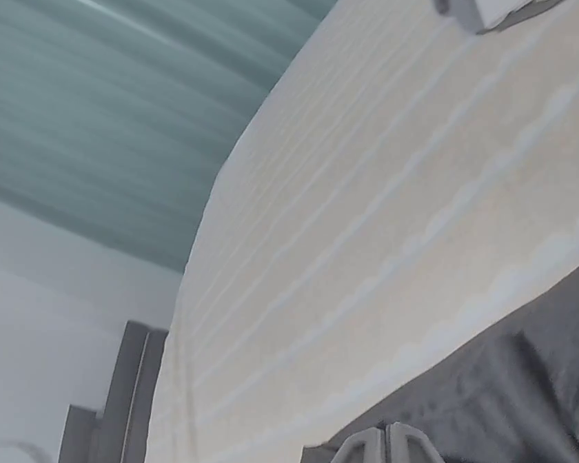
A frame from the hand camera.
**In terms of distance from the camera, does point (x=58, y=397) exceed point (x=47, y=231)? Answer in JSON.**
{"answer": false}

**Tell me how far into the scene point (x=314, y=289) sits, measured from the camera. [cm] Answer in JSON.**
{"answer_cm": 36}

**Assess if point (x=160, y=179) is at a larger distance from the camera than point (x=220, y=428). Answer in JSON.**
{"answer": true}

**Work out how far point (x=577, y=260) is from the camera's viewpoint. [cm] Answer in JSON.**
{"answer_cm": 13}

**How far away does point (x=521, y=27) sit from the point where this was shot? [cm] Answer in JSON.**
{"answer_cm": 22}

